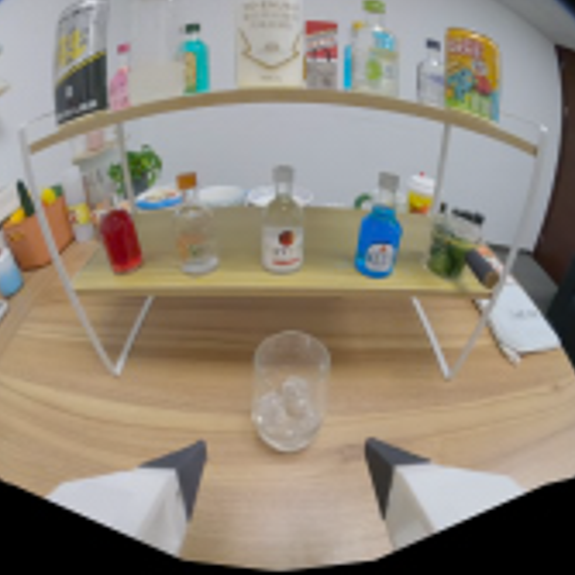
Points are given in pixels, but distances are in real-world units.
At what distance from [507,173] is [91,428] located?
2.888m

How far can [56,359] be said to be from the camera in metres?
0.375

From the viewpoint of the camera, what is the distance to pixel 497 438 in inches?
11.25

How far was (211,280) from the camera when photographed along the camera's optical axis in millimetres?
279

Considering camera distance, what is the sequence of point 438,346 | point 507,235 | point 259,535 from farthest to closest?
point 507,235 → point 438,346 → point 259,535

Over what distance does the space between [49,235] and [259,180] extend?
1915 millimetres

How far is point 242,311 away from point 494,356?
1.411ft

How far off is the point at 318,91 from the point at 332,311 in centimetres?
36.4

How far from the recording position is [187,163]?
1.907m

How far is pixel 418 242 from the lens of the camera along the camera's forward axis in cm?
35.4

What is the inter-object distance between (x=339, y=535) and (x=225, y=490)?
0.127 meters

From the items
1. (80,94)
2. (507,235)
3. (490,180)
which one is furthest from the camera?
(507,235)

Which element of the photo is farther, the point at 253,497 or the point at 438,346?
the point at 438,346

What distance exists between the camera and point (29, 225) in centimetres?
51.3

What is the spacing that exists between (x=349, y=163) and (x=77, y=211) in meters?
1.761

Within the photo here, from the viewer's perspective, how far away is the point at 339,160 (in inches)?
75.83

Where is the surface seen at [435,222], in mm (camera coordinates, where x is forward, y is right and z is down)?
(279, 153, -69)

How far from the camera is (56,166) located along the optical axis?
3.101 ft

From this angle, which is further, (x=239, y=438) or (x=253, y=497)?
(x=239, y=438)

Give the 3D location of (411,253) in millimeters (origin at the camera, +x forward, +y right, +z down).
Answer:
(332, 146, -42)

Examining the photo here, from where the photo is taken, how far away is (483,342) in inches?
16.88

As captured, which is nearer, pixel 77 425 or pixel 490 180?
pixel 77 425

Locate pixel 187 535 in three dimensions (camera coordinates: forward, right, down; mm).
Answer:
(209, -98, 246)
